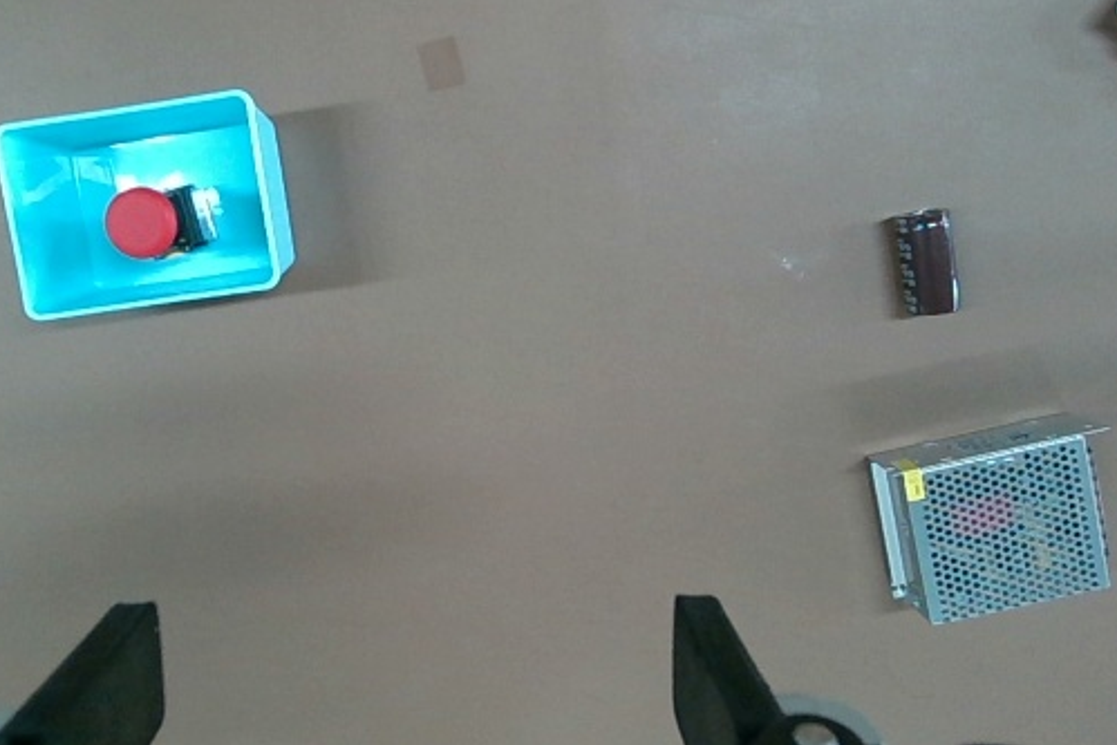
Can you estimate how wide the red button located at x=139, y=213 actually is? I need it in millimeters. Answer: That'd be about 38 millimeters.
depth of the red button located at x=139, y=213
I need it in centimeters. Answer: Looks like 46.3 centimeters.
